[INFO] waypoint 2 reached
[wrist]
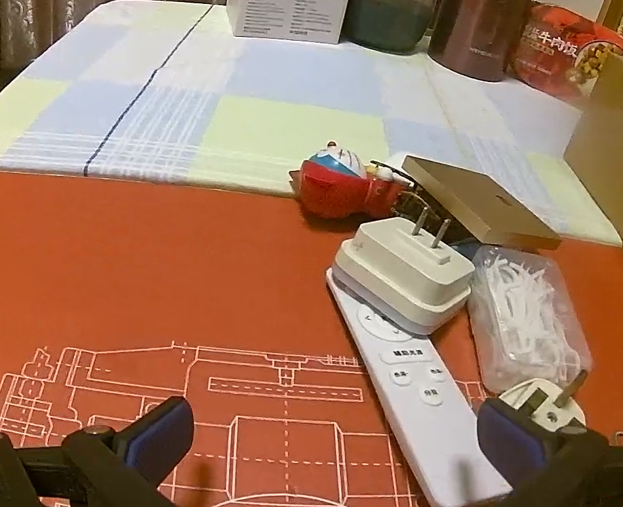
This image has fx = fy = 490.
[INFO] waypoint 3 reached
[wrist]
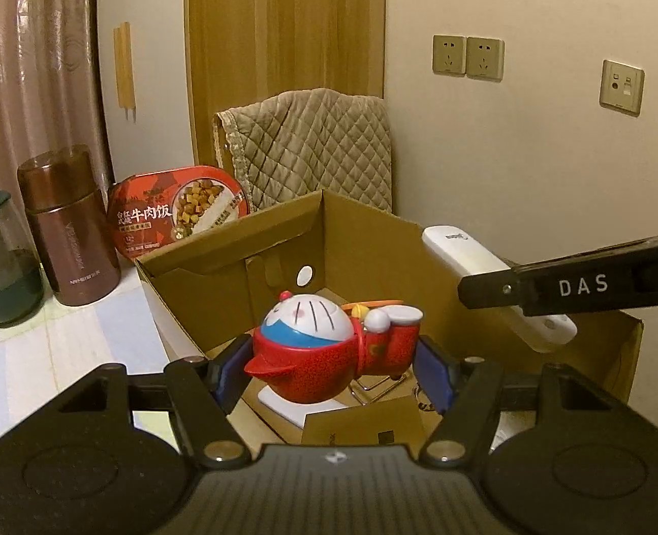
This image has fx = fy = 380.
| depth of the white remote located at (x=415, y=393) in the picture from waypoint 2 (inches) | 7.9 |
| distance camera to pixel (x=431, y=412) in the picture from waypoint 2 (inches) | 7.6 |
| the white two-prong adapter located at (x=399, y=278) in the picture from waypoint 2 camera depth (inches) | 9.1 |
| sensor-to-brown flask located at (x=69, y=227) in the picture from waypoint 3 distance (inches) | 15.3 |
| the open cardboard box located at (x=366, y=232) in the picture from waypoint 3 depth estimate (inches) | 14.8 |
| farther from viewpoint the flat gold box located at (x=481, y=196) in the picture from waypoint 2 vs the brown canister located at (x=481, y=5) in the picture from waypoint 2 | brown canister |
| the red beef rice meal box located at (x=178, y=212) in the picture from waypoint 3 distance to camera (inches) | 19.7 |
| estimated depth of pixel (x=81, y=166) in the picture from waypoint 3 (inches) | 15.0 |
